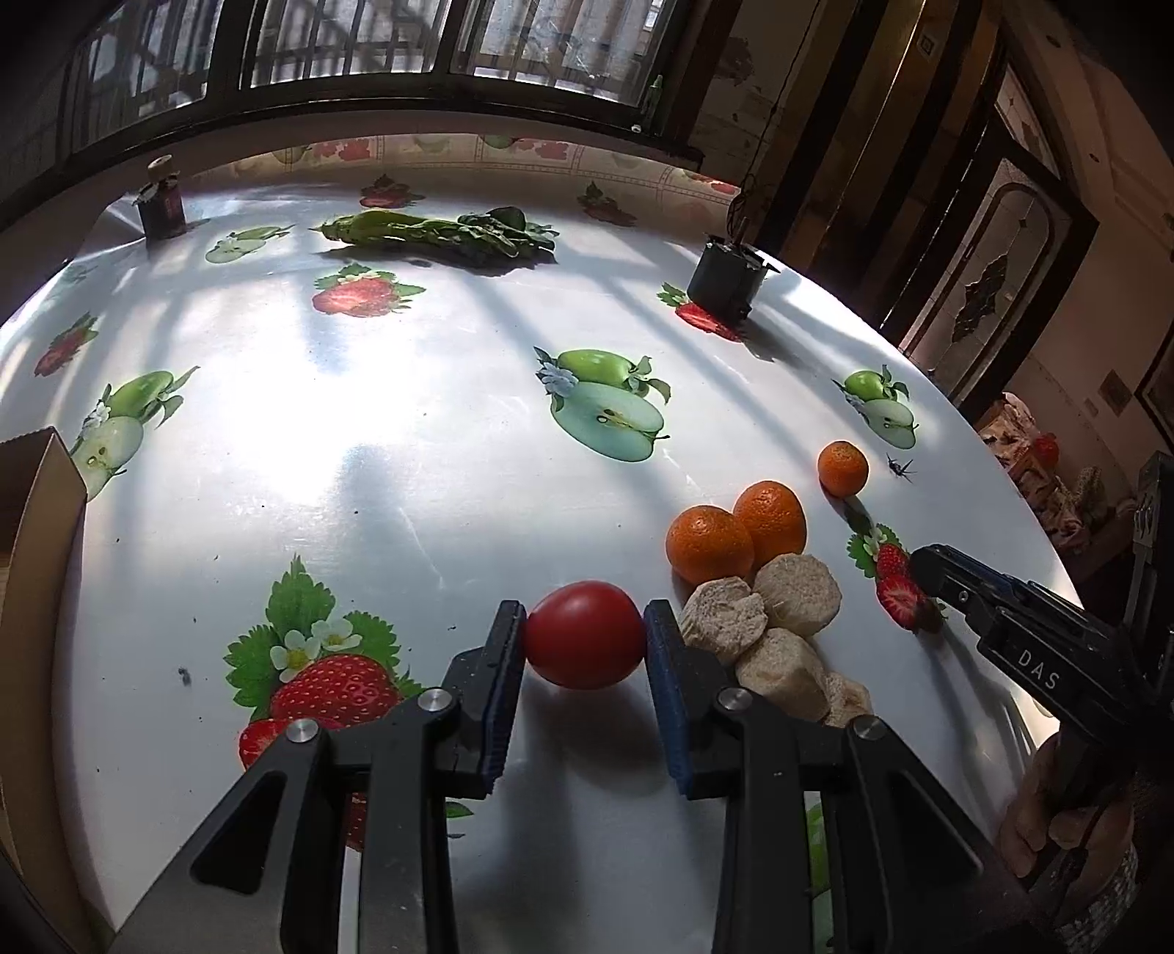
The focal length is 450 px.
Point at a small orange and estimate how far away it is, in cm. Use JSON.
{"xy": [706, 544], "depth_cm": 15.0}
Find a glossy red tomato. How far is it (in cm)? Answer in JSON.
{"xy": [585, 634], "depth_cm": 10.6}
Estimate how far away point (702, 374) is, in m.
0.28
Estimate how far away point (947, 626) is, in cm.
18.9
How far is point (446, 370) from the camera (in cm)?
21.1
